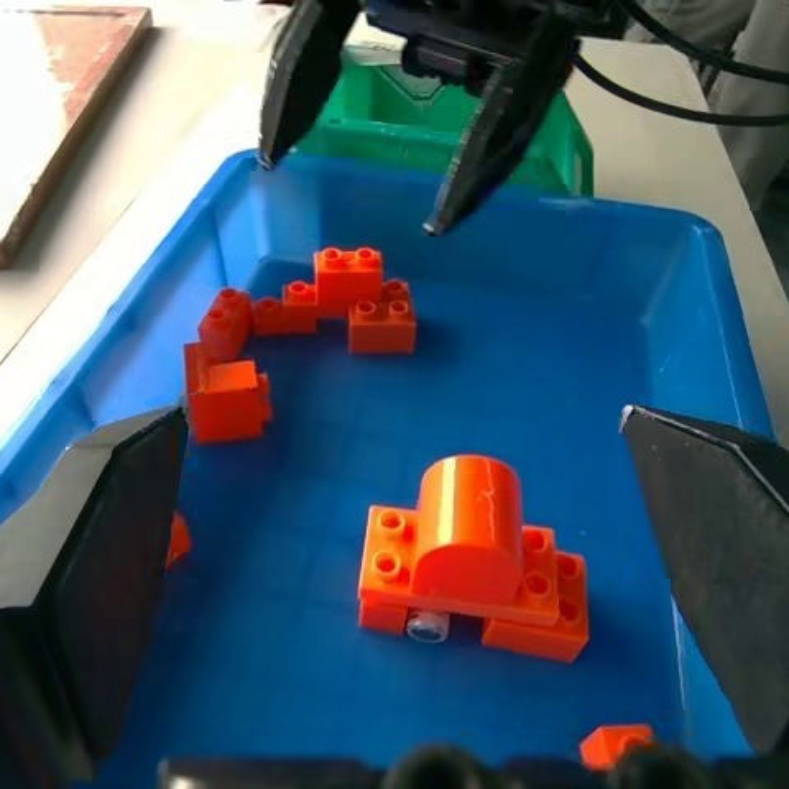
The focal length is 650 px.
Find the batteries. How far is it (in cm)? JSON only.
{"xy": [431, 623], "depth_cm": 20.4}
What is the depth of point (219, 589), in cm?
22.2
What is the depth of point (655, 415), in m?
0.091
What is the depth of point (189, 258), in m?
0.271
